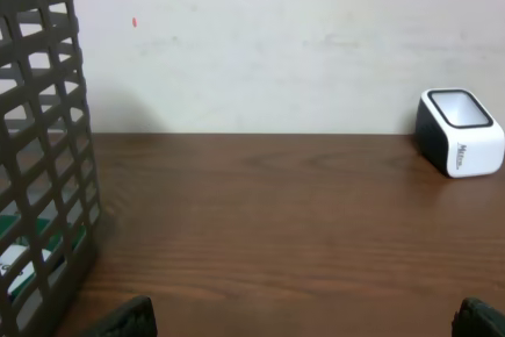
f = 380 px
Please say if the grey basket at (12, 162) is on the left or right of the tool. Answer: left
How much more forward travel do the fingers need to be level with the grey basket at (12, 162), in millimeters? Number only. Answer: 125
